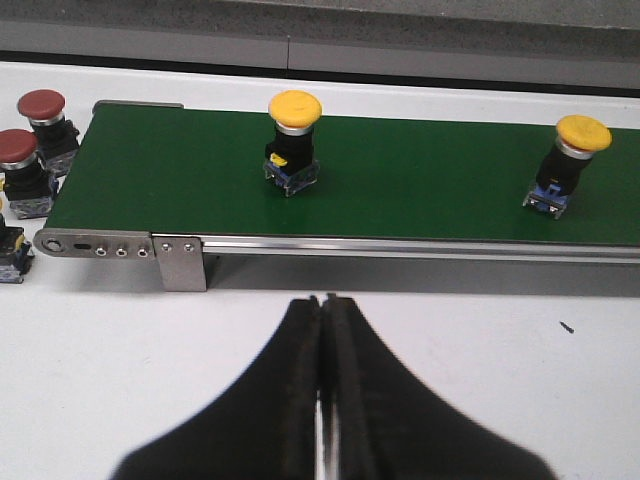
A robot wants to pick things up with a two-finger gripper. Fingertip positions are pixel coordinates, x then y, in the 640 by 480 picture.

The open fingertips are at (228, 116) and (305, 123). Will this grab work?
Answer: No

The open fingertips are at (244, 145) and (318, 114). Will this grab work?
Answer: Yes

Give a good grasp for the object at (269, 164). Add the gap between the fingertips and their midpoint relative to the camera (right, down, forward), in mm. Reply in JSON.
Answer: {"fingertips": [[253, 136], [332, 141]], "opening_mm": 59, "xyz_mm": [-21, -59, 365]}

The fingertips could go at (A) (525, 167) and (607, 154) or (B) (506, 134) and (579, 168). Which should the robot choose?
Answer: A

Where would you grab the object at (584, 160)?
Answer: [[529, 144], [605, 178]]

